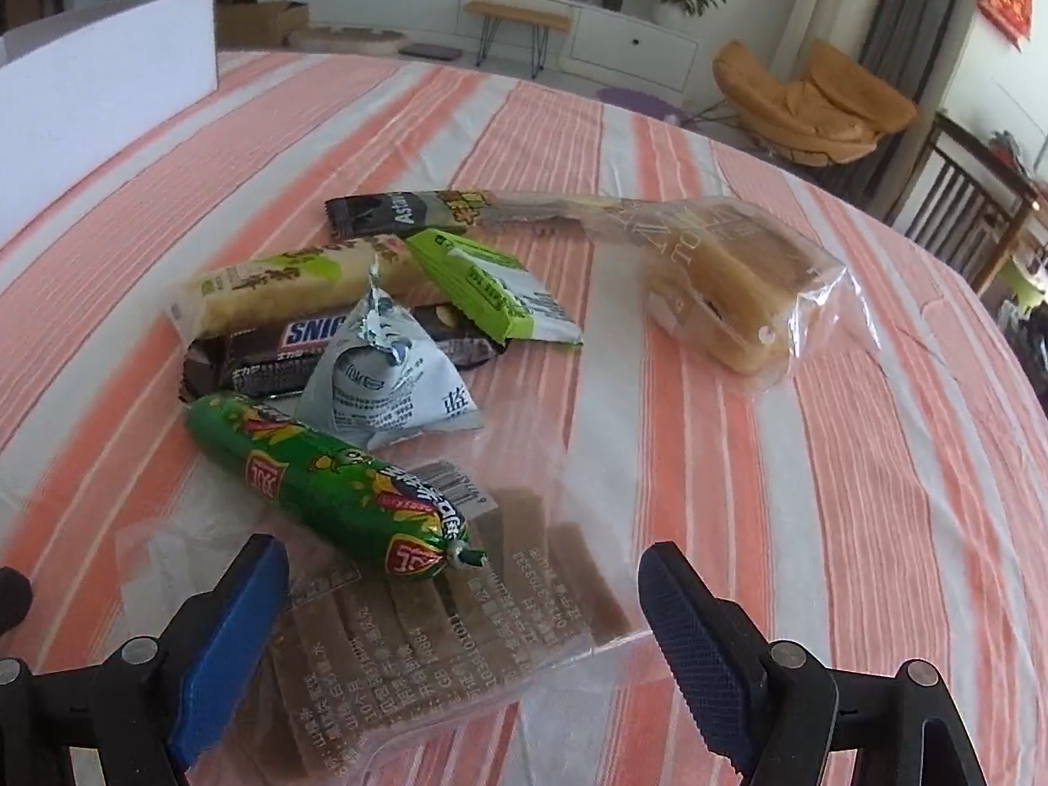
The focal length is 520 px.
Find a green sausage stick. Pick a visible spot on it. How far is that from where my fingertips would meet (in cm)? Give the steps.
Where the fingertips would meet: pixel (463, 548), depth ~ 12.9 cm
Green sausage stick: pixel (392, 523), depth ~ 10.2 cm
Ahead = object depth - fingertip depth = 10.2 - 12.9 = -2.7 cm
Right of the fingertips ~ -1.4 cm
Down from the fingertips ~ -1.3 cm
Distance = sqrt(ahead**2 + right**2 + down**2) = sqrt((-2.7)**2 + (-1.4)**2 + (-1.3)**2) = 3.3 cm
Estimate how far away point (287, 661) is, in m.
0.102
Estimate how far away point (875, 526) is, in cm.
16.4
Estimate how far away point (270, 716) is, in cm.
10.7
